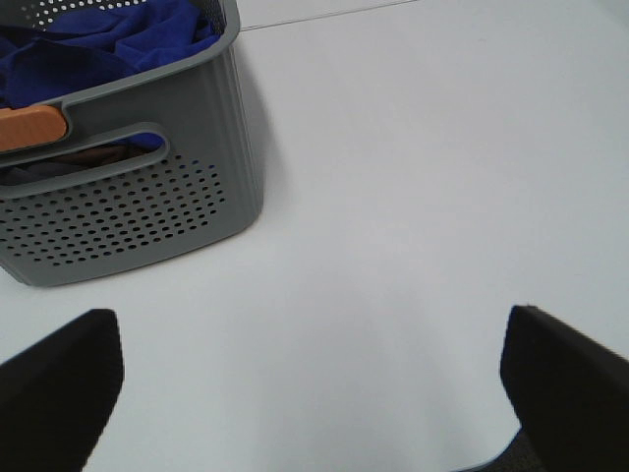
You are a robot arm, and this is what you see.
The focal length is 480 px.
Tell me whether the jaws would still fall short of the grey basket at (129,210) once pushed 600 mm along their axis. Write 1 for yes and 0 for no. 0
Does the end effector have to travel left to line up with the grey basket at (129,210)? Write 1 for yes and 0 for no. 1
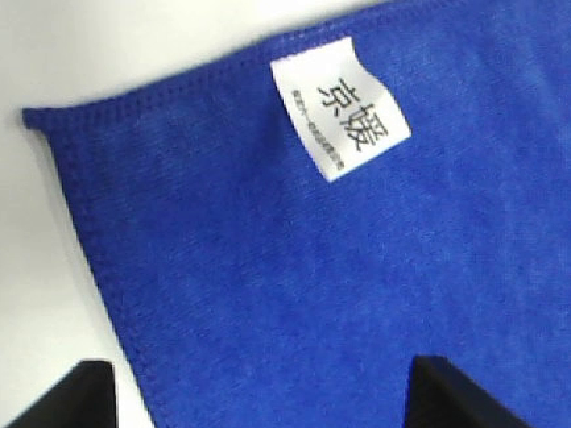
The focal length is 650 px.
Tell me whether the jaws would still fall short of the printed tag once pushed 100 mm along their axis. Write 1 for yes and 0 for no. 0
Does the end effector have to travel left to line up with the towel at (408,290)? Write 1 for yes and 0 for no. 0
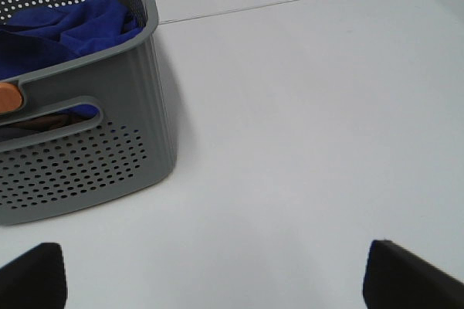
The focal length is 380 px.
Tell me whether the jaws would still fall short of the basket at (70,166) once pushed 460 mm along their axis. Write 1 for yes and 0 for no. 0
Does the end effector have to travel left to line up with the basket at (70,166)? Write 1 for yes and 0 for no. 1
